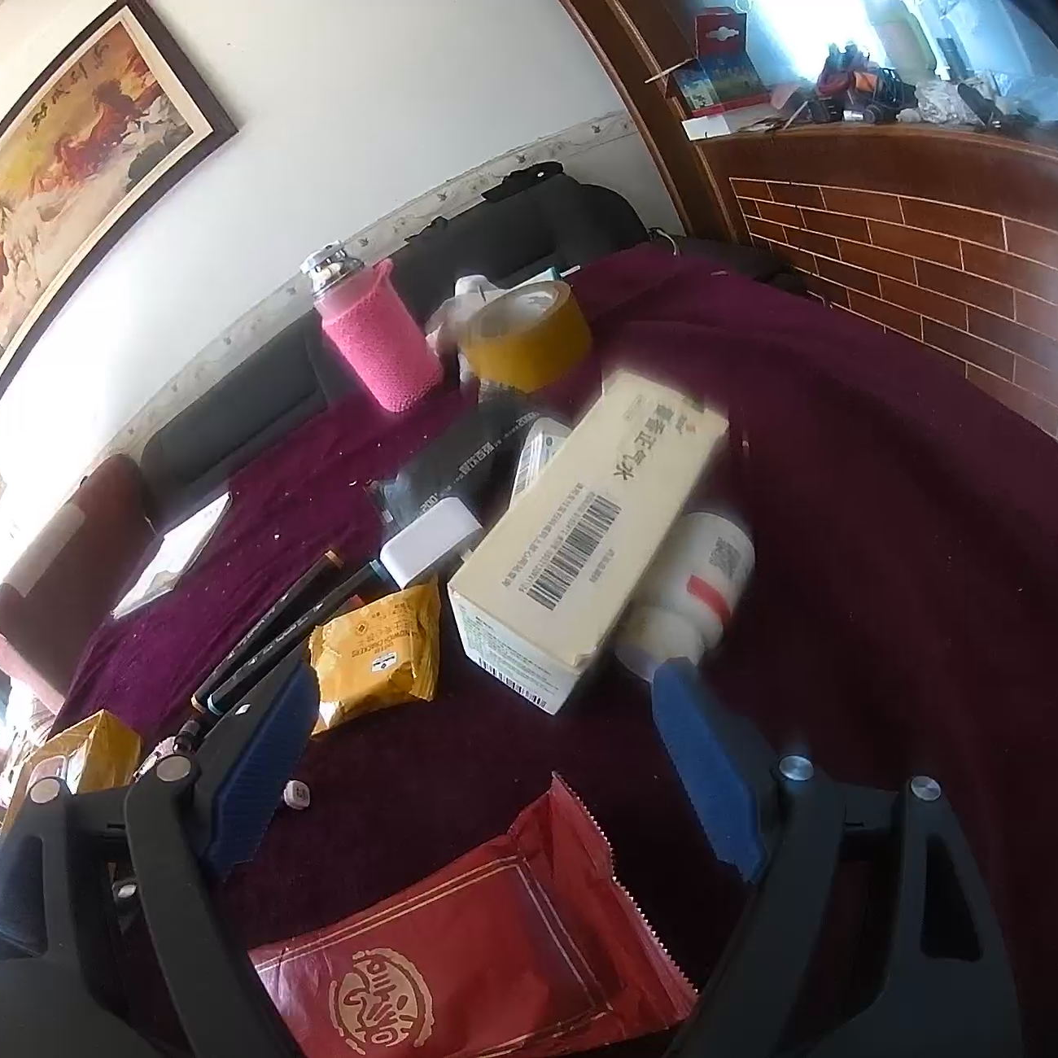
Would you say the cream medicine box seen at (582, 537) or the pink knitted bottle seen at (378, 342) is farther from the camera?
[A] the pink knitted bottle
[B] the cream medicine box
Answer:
[A] the pink knitted bottle
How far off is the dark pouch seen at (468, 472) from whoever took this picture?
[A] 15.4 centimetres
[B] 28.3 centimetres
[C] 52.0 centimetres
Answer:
[B] 28.3 centimetres
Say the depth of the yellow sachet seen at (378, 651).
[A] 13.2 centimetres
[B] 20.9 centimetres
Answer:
[B] 20.9 centimetres
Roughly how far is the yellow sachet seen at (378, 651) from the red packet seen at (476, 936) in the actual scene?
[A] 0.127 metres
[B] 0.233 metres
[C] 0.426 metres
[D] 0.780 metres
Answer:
[A] 0.127 metres
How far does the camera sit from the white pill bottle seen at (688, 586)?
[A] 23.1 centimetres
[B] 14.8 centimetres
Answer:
[B] 14.8 centimetres
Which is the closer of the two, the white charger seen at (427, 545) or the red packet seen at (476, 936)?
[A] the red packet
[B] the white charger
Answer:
[A] the red packet
